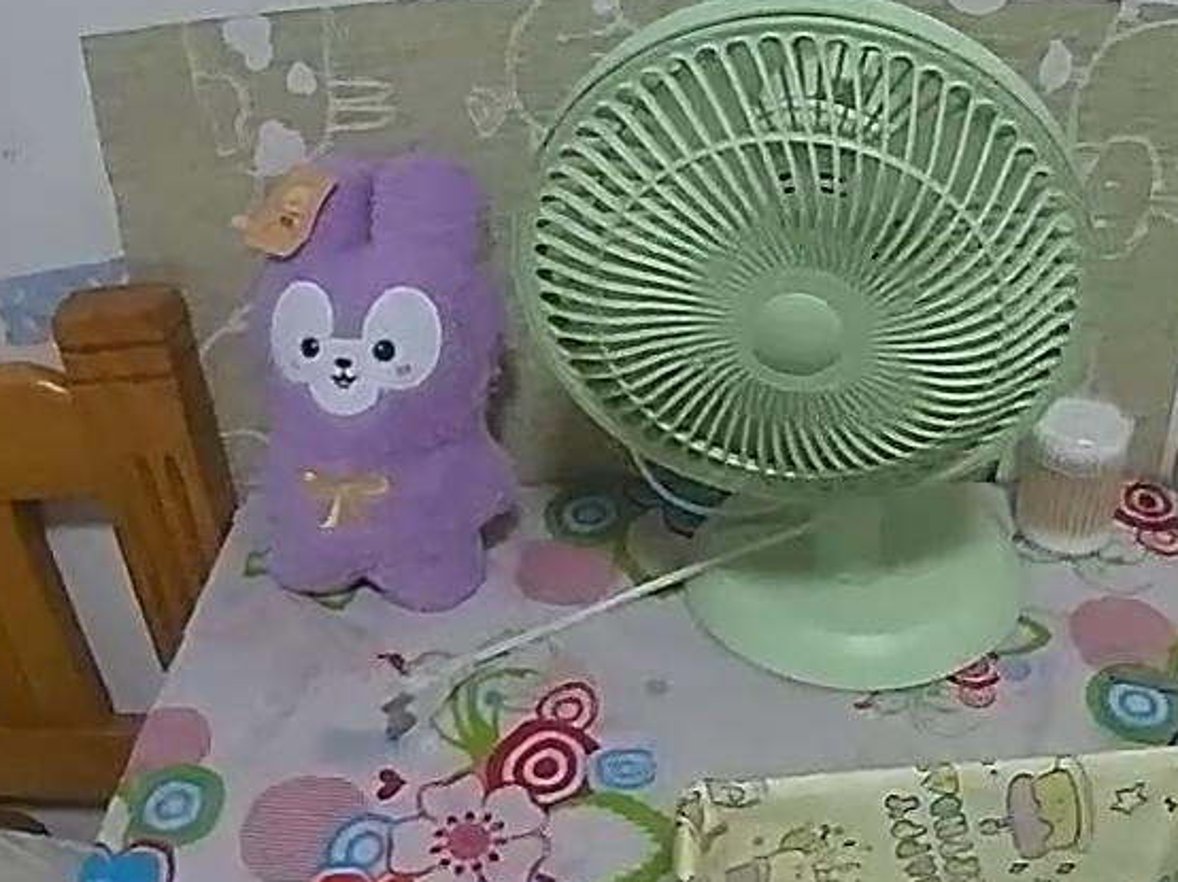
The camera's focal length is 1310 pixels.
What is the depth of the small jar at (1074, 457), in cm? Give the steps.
Real size ~ 8.6 cm
Edge pixels: (1048, 551), (1090, 400)
Size in the image = sqrt((1090 - 1048)**2 + (551 - 400)**2) = 157 px
Distance = focal length * real size / size in the image = 1310 * 8.6 / 157 = 71.8 cm
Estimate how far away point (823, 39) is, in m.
0.41
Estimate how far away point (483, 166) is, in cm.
64.4
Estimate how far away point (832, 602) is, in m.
0.64
